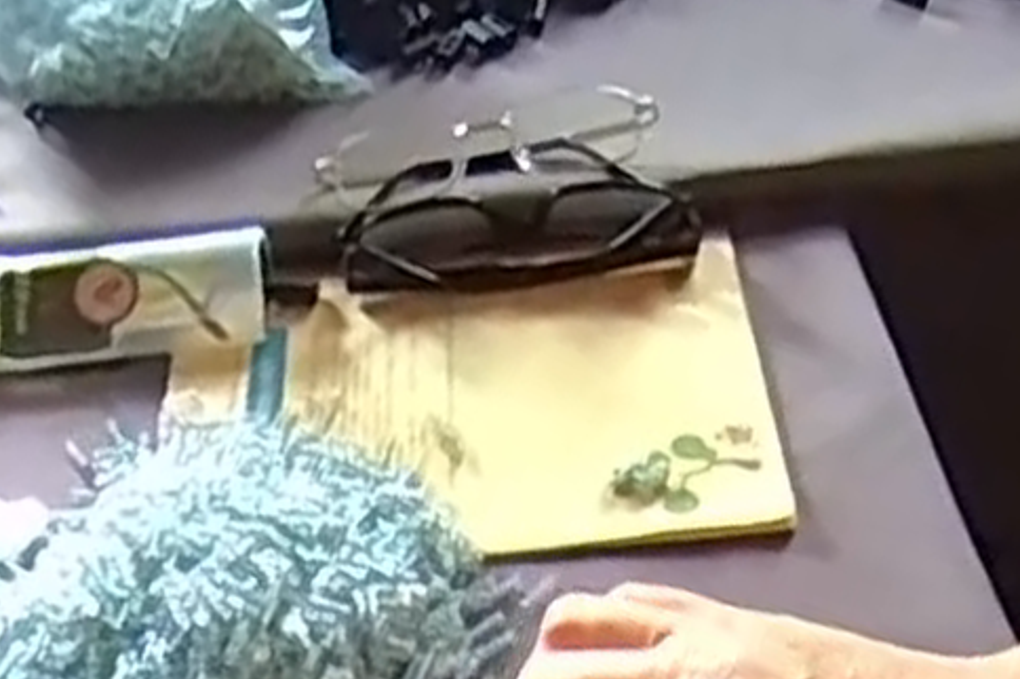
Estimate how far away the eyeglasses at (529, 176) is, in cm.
61.1
